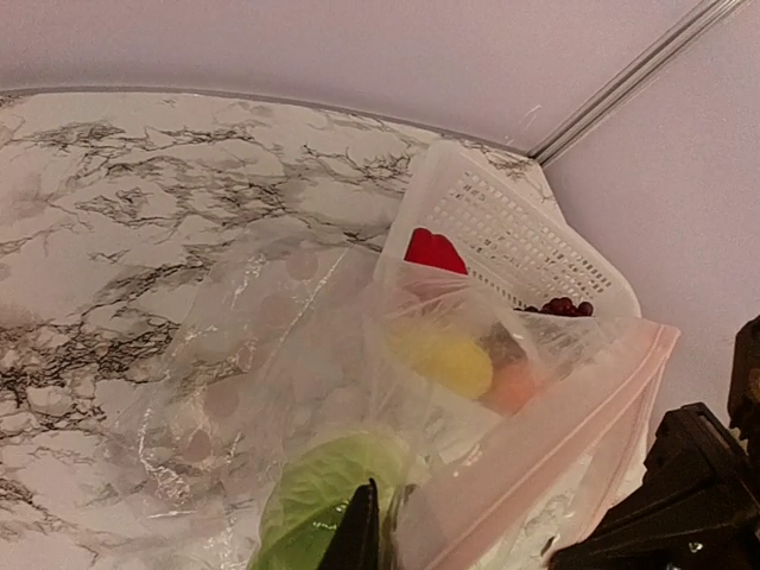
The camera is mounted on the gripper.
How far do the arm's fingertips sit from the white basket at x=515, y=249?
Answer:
approx 41.3 cm
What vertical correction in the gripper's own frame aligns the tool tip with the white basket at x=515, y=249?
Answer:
down: 5.8 cm
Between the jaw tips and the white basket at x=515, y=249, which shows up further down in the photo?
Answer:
the jaw tips
